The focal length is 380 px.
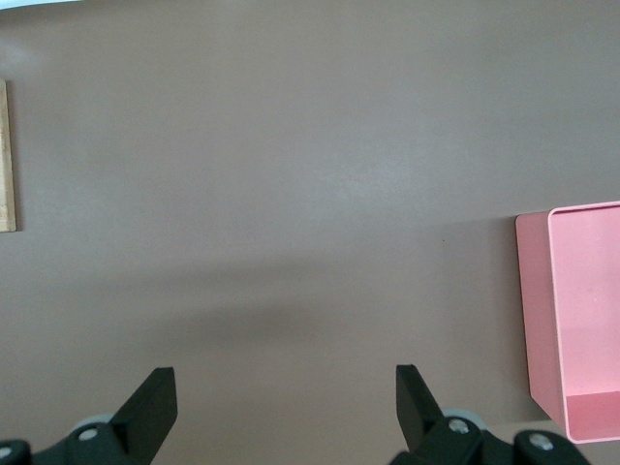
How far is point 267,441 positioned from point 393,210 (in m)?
0.427

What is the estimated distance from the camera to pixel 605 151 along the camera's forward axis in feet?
1.918

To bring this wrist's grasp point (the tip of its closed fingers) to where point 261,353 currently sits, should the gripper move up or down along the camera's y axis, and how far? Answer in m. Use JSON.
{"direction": "down", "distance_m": 0.132}

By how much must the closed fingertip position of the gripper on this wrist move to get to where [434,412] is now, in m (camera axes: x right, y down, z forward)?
(0.048, -0.006, -0.051)

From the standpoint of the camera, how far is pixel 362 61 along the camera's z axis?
58.3 cm

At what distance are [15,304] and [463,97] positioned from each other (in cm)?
79.2

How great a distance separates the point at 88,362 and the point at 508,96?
2.611 ft

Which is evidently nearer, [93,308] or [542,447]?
[542,447]

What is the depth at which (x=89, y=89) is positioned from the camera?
23.22 inches

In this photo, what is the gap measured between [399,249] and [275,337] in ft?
0.799

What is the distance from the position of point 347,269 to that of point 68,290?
1.485 feet

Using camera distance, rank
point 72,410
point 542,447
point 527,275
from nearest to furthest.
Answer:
point 542,447, point 527,275, point 72,410

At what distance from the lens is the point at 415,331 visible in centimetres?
60.1

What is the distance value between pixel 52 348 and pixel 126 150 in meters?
0.344

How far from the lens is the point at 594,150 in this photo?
58.5cm

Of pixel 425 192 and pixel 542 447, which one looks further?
pixel 425 192

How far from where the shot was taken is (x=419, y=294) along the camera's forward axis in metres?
0.598

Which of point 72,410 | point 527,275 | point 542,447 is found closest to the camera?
point 542,447

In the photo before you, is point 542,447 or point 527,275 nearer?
point 542,447

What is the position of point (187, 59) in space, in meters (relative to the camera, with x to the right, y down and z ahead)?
(-0.197, -0.275, 0.586)

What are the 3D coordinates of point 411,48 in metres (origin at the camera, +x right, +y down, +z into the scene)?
(0.154, -0.289, 0.581)

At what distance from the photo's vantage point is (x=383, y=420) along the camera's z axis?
1.990 ft

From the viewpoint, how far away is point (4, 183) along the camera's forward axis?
1.902 ft

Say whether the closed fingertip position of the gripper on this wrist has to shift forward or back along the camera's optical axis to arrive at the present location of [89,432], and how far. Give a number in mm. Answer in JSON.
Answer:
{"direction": "back", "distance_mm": 60}

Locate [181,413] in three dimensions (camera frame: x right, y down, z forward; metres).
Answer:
(-0.214, 0.293, 0.608)

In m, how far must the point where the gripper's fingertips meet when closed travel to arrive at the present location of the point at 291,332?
0.450

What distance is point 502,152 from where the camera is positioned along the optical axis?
58.7 cm
